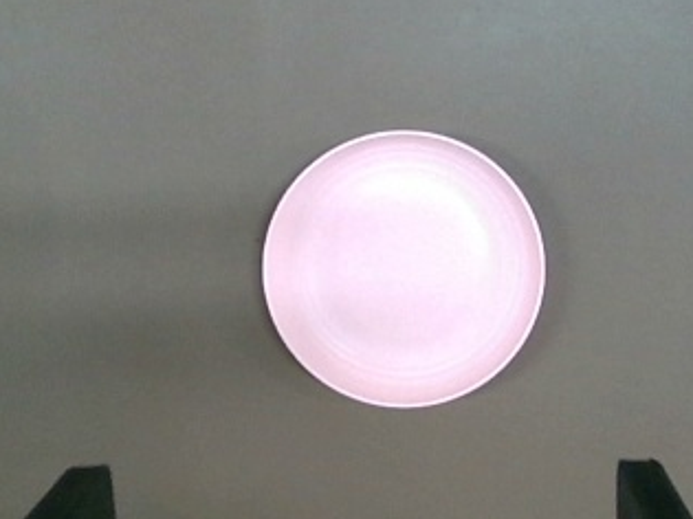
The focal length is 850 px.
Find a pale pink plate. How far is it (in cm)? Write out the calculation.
Pixel: (405, 254)
Edges: (265, 269), (544, 269)
Span in the image = 544 - 265 = 279 px
Physical span: about 19.6 cm
Distance = focal length * physical span / span in the image = 850 * 19.6 / 279 = 59.7 cm
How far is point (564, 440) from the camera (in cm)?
63.0
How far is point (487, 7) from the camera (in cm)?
60.1
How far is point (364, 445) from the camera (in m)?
0.632
